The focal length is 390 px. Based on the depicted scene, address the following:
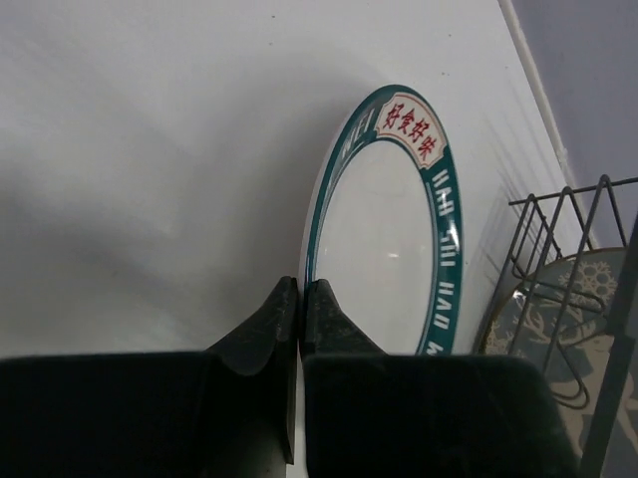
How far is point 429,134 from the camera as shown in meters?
0.222

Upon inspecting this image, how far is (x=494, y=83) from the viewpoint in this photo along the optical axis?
1.083ft

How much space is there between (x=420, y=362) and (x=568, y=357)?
0.342 metres

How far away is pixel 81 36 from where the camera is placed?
0.129 m

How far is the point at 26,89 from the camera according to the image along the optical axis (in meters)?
0.121

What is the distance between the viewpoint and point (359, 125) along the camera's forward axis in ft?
0.580

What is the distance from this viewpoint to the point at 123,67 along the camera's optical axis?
0.452ft

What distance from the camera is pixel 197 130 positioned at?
0.156 m

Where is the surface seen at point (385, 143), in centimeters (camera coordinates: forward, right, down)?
(20.8, 3.4, -5.4)

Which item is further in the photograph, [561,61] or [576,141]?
[576,141]

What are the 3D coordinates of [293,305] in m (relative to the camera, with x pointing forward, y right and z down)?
(0.113, -0.008, 0.018)

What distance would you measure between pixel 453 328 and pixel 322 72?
182 mm

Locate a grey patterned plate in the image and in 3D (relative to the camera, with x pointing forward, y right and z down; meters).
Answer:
(558, 300), at (0.328, 0.202, 0.047)

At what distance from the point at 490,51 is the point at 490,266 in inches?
7.21

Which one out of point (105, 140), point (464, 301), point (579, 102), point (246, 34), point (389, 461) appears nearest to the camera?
point (389, 461)

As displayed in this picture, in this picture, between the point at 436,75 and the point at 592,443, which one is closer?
the point at 592,443

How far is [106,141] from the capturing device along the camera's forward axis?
136 mm
